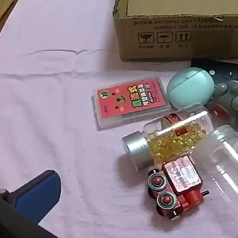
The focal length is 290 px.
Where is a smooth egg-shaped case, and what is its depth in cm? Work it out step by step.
Location: (190, 86)
Edge pixels: (166, 91), (214, 83)
Size in pixels = √((214 − 166)² + (91 − 83)²) = 49 px
True size ≈ 5.8 cm
Distance = focal length × true size / size in pixels = 290 × 5.8 / 49 = 34.3 cm
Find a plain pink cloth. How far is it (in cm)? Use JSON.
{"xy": [34, 93], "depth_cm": 36.5}
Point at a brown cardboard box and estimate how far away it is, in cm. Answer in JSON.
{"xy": [205, 38], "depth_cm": 36.6}
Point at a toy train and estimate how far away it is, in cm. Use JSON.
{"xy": [178, 190], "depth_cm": 26.1}
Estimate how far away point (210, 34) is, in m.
0.36
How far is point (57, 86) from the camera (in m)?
0.37
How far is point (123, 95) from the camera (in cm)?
35.1
